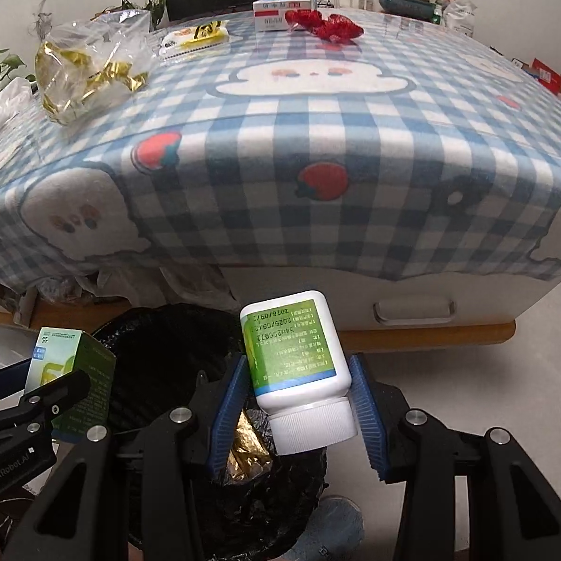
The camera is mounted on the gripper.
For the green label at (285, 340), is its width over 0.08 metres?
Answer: No.
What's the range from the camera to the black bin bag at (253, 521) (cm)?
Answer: Its depth is about 21.3 centimetres.
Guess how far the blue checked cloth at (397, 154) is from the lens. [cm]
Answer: 10.9 centimetres or so.
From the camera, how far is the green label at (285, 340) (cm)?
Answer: About 11.8 centimetres from the camera.
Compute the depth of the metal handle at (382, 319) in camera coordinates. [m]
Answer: Depth: 0.304 metres.
